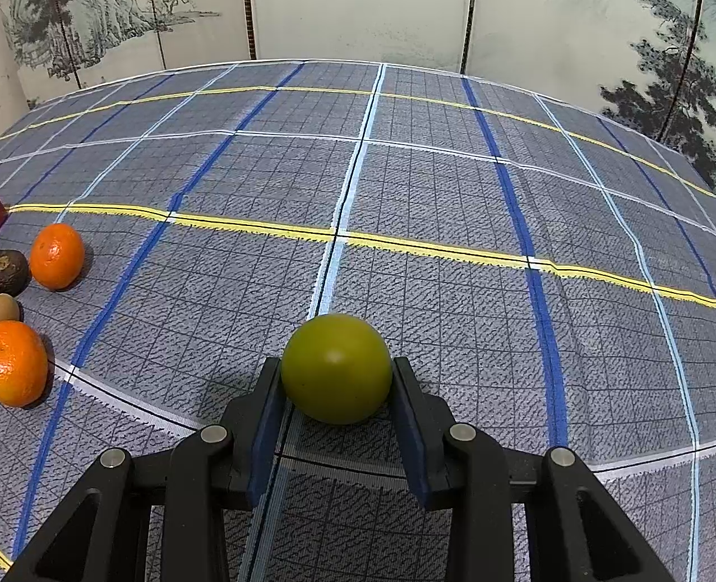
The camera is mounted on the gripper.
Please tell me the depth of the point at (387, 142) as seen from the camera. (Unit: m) 0.240 m.
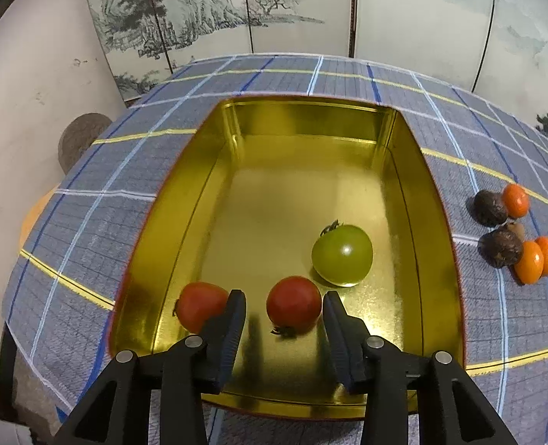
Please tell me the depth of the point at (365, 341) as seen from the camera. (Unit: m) 0.074 m.
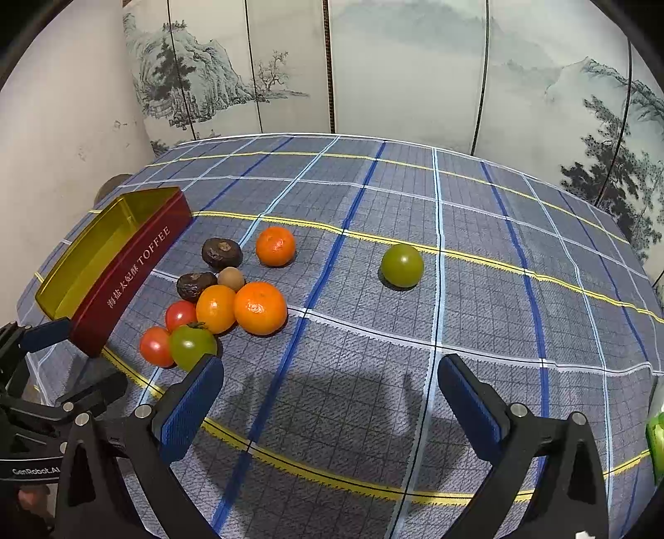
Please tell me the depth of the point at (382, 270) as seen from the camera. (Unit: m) 0.212 m.
